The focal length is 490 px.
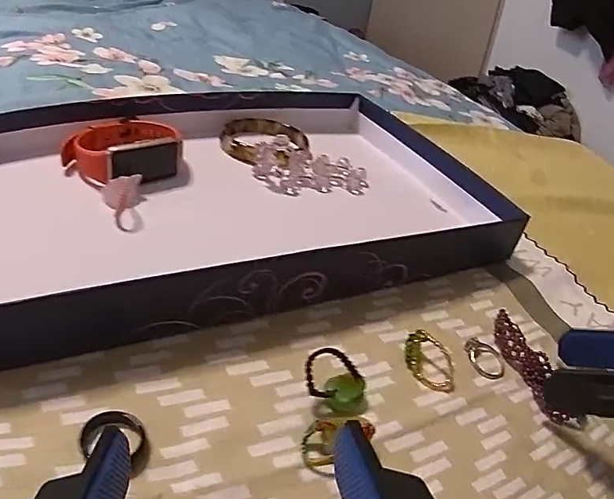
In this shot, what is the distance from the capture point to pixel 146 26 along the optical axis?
1.049 metres

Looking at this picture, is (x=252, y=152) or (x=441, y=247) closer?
(x=441, y=247)

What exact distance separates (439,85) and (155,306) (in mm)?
1011

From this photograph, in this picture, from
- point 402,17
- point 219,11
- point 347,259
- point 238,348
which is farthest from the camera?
point 402,17

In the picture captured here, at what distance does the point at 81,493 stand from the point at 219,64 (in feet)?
2.938

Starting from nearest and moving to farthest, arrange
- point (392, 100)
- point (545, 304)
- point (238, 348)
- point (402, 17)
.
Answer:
point (238, 348)
point (545, 304)
point (392, 100)
point (402, 17)

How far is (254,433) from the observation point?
0.156 meters

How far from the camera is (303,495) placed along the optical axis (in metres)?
0.141

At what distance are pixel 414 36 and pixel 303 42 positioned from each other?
4.884 feet

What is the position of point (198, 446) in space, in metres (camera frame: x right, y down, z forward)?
(-0.034, 0.063, 0.147)

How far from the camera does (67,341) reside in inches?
6.21

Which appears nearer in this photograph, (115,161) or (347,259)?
(347,259)

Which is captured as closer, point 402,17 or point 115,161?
point 115,161

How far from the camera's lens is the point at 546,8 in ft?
5.352

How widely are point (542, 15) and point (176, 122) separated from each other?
1919 mm

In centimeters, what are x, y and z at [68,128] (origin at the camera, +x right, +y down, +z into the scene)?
(-15.0, -8.2, 28.4)

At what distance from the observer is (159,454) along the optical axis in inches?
5.52

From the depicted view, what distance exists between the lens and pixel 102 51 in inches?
28.92

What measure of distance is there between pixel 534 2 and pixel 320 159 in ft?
6.292

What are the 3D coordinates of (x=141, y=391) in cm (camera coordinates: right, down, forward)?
(-5.7, 4.9, 15.9)

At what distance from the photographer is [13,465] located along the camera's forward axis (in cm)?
12.2

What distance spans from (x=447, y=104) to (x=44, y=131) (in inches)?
31.06

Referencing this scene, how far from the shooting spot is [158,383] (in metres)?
0.163
